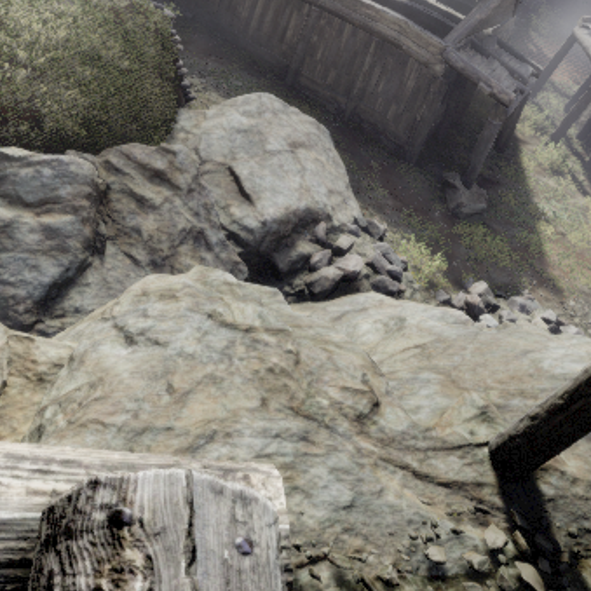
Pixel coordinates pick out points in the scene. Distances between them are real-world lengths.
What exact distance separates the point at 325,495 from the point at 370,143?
553 inches

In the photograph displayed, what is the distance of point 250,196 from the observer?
40.0ft

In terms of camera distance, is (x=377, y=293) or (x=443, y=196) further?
(x=443, y=196)

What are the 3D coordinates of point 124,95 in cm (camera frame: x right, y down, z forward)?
(-363, -430, 1140)

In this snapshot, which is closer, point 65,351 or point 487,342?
point 65,351

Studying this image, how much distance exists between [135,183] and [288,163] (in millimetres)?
4570

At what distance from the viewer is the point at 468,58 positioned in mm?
15859

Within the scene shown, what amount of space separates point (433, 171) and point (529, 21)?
77.5 ft

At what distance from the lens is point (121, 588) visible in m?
1.07

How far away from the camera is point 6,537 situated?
1.28m

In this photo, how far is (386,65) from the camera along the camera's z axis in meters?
16.4

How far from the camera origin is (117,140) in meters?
11.4

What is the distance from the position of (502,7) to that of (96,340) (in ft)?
61.0

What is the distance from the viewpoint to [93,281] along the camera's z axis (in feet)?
29.0

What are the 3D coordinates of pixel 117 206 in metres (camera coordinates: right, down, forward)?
(-3.07, -1.60, 9.65)

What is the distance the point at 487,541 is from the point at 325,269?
736 cm

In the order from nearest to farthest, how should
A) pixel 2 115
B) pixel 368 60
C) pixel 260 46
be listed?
pixel 2 115
pixel 368 60
pixel 260 46

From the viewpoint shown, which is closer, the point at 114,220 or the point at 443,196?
the point at 114,220

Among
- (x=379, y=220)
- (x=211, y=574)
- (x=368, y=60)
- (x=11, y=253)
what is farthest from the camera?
(x=368, y=60)

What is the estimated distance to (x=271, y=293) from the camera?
745 cm

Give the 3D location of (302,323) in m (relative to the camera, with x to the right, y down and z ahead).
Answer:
(0.10, 0.28, 6.89)

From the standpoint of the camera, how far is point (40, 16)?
10105 millimetres

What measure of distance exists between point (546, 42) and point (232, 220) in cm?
3036
